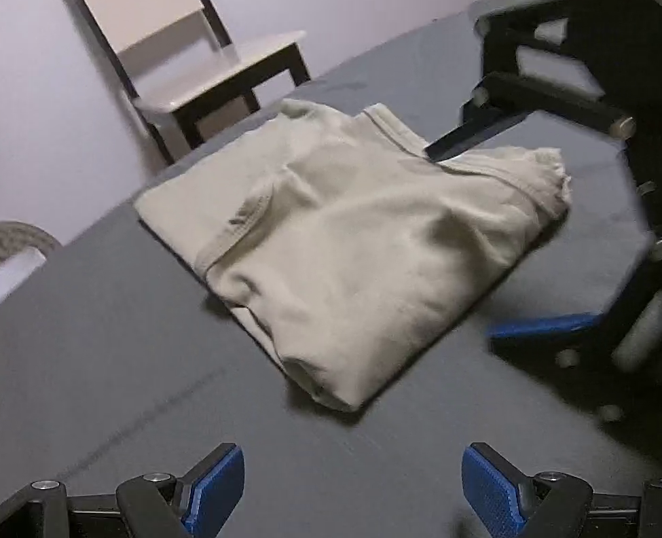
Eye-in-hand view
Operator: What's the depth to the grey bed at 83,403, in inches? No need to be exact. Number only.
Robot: 13
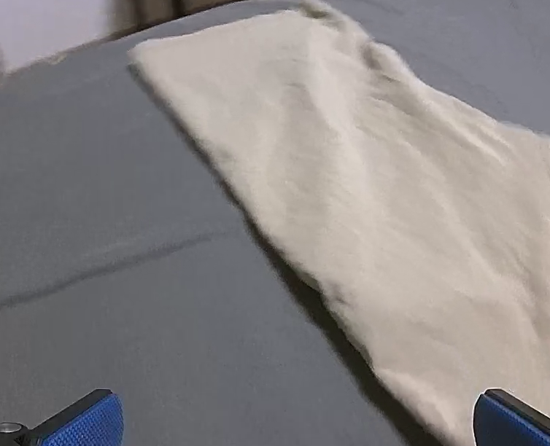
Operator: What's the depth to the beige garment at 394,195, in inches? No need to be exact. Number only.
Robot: 14
